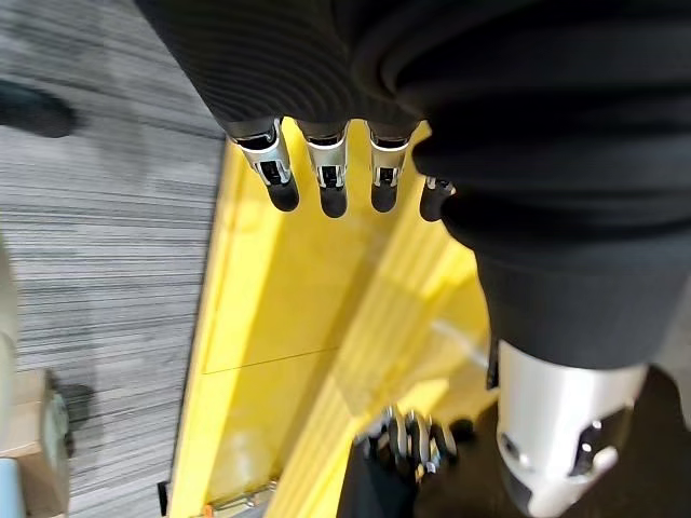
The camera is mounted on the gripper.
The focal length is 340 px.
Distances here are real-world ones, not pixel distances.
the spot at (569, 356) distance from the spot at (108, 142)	68.9 centimetres.
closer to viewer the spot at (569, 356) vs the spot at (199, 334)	The spot at (569, 356).
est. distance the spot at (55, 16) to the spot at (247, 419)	79.4 centimetres.
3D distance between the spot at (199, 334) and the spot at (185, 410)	21.0 centimetres.
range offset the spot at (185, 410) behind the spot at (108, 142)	17.8 centimetres.
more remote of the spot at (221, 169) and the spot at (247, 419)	The spot at (247, 419).
